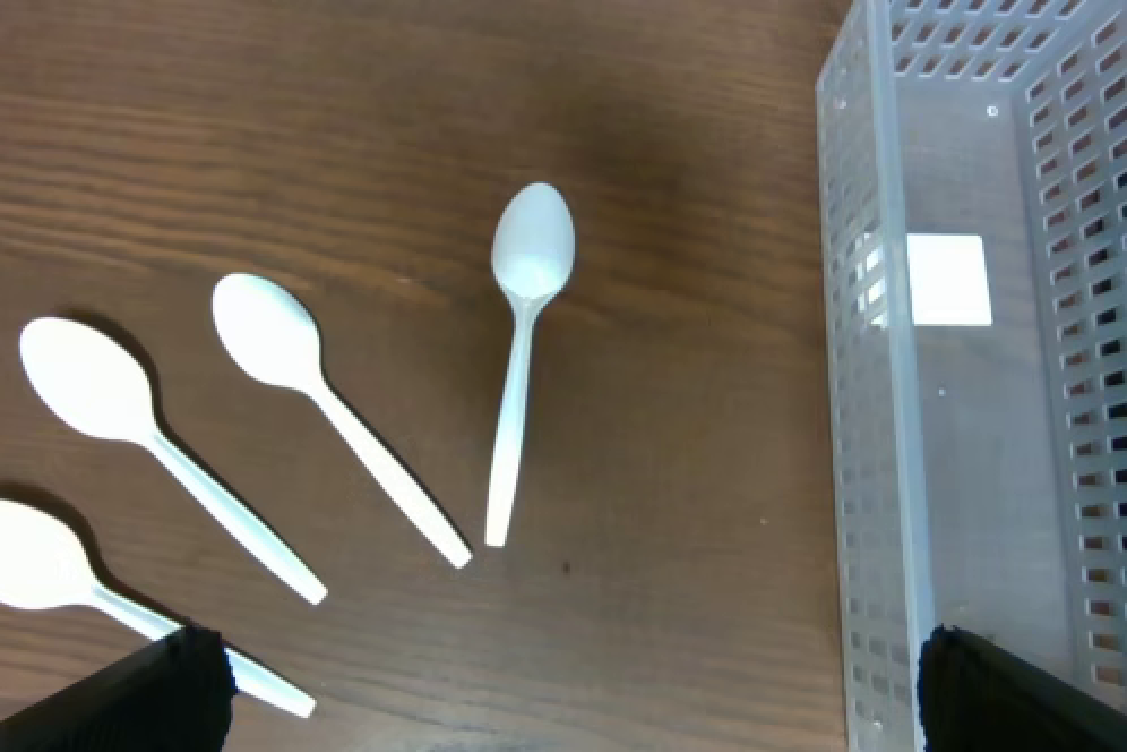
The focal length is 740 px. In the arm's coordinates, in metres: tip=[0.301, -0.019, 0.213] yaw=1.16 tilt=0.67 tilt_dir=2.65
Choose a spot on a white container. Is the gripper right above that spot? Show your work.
White container: pixel (1062, 497)
Spot straight below the gripper: (529, 596)
Offset right in the picture ≈ 0.239 m
Offset up in the picture ≈ 0.045 m
Picture right, in the arm's axes = (cos(yaw), sin(yaw)) = (cos(1.16), sin(1.16)) = (0.399, 0.917)
Picture up, in the arm's axes = (-sin(yaw), cos(yaw)) = (-0.917, 0.399)
Move = offset right · picture right + offset up · picture up = 0.239 · (0.399, 0.917) + 0.045 · (-0.917, 0.399) = (0.054, 0.237) m
Goal = tip + move = (0.301, -0.019) + (0.054, 0.237) = (0.355, 0.218) m
Distance to move = √(0.054² + 0.237²) = 0.243 m
Lined up (within 0.02 m)? 0.243 ≥ 0.02, so no
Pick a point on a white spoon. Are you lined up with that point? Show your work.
White spoon: pixel (268, 327)
Spot straight below the gripper: (529, 596)
Offset right in the picture ≈ -0.119 m
Offset up in the picture ≈ 0.115 m
Picture right, in the arm's axes = (cos(yaw), sin(yaw)) = (cos(1.16), sin(1.16)) = (0.399, 0.917)
Picture up, in the arm's axes = (-sin(yaw), cos(yaw)) = (-0.917, 0.399)
Move = offset right · picture right + offset up · picture up = -0.119 · (0.399, 0.917) + 0.115 · (-0.917, 0.399) = (-0.153, -0.063) m
Goal = tip + move = (0.301, -0.019) + (-0.153, -0.063) = (0.148, -0.082) m
Distance to move = √((-0.153)² + (-0.063)²) = 0.165 m
Lined up (within 0.02 m)? 0.165 ≥ 0.02, so no
